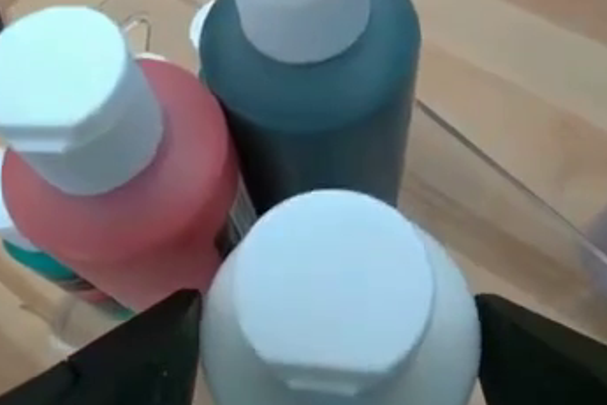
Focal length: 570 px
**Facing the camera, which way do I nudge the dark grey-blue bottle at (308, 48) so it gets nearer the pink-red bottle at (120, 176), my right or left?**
right

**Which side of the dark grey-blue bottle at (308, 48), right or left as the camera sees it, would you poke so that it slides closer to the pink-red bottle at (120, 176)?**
right

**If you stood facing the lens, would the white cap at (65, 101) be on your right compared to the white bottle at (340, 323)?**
yes

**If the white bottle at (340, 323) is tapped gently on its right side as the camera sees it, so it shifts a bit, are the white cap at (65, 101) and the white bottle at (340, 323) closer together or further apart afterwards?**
closer together

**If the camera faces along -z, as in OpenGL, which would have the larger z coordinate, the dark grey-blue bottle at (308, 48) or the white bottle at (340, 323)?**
the white bottle

